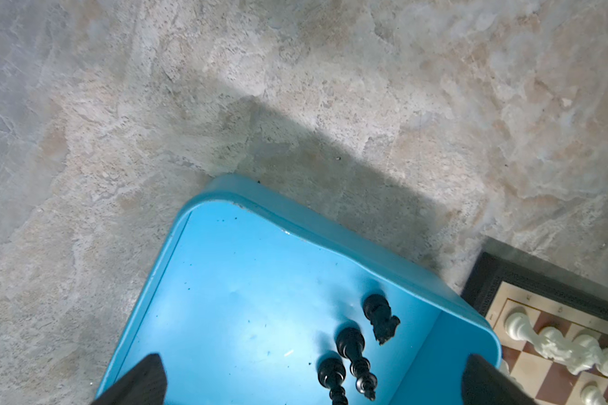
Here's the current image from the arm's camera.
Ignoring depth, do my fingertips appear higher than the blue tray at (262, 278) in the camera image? No.
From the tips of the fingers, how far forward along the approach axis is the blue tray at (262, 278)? 94 millimetres more.
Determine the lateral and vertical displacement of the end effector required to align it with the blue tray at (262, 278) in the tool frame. Move 31 millimetres to the left and 48 millimetres down.
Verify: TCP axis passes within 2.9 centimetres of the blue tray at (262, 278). No.
